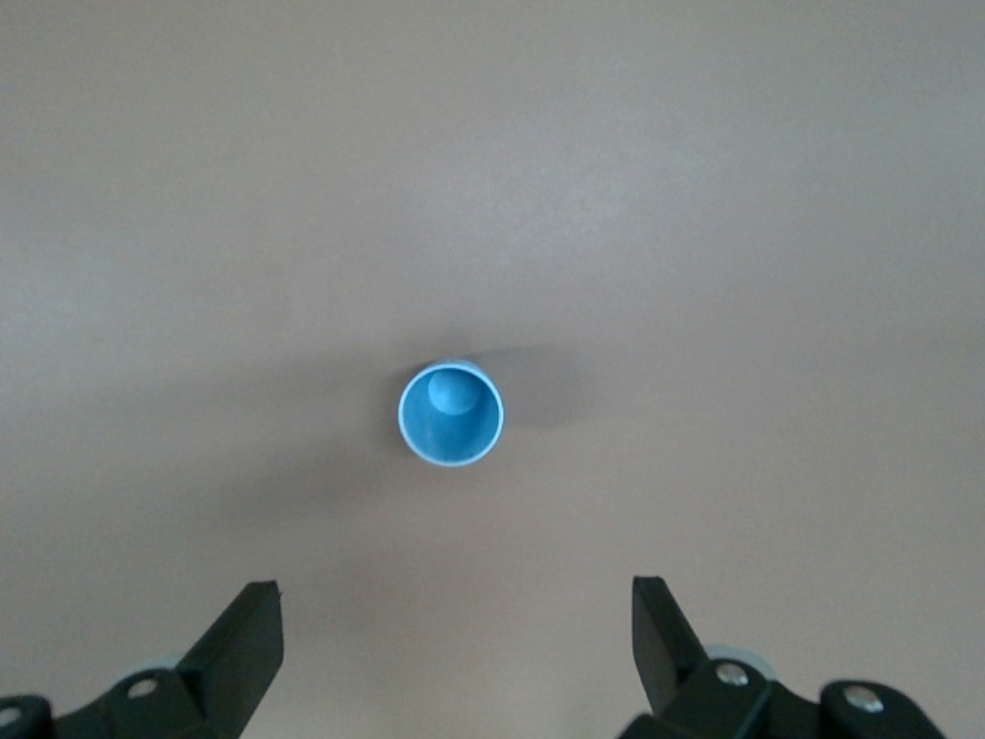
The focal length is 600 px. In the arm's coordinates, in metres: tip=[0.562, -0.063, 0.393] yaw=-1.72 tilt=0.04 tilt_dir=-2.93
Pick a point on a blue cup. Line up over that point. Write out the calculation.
Blue cup: pixel (450, 414)
Spot straight below the gripper: (474, 375)
Error right in the picture: about -0.023 m
Error up in the picture: about -0.037 m
Picture right, in the arm's axes = (cos(yaw), sin(yaw)) = (cos(-1.72), sin(-1.72)) = (-0.149, -0.989)
Picture up, in the arm's axes = (-sin(yaw), cos(yaw)) = (0.989, -0.149)
Move = error right * picture right + error up * picture up = -0.023 * (-0.149, -0.989) + (-0.037) * (0.989, -0.149) = (-0.033, 0.028) m
Goal = tip + move = (0.562, -0.063) + (-0.033, 0.028) = (0.529, -0.035) m
Length of the move = sqrt((-0.033)^2 + 0.028^2) = 0.043 m
Lined up before the move (within 0.02 m)? 0.043 >= 0.02, so no
